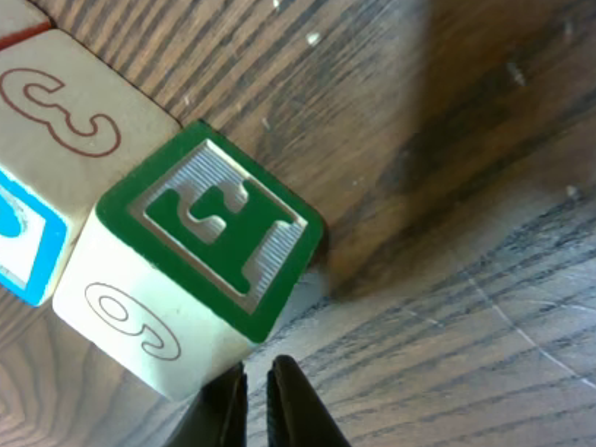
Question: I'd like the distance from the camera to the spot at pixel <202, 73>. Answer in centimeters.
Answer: roughly 7.6 cm

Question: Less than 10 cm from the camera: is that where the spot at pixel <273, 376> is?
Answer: yes

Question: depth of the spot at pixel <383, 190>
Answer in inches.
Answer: roughly 3.1 in

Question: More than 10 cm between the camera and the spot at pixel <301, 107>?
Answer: no

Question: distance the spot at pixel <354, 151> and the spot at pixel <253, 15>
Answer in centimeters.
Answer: roughly 2.5 cm

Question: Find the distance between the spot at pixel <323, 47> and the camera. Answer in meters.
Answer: roughly 0.067 m

